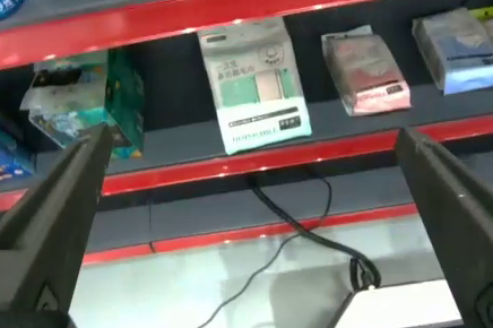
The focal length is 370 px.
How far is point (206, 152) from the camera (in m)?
0.732
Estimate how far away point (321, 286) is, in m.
1.040
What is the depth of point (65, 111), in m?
0.586
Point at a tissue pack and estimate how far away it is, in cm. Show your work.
Location: (463, 59)
Edges: (443, 14), (477, 88)
Span in pixels = sqrt((477 - 443)^2 + (88 - 14)^2) = 81 px
Real span ≈ 17.3 cm
Distance from the camera = focal length * real span / span in pixels = 370 * 17.3 / 81 = 79.0 cm
